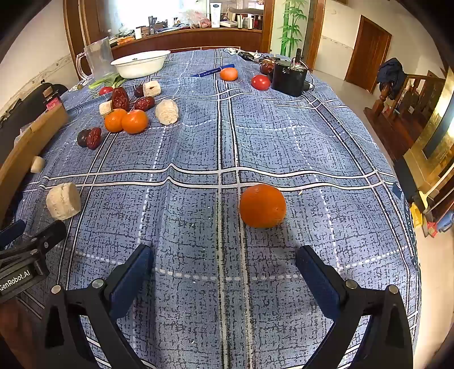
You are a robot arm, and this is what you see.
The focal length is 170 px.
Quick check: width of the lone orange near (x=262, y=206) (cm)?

3.0 centimetres

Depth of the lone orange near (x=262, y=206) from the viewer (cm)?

10.2 centimetres

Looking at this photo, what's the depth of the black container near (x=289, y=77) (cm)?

21.5 centimetres

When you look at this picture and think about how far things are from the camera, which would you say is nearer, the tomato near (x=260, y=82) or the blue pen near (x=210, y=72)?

the tomato

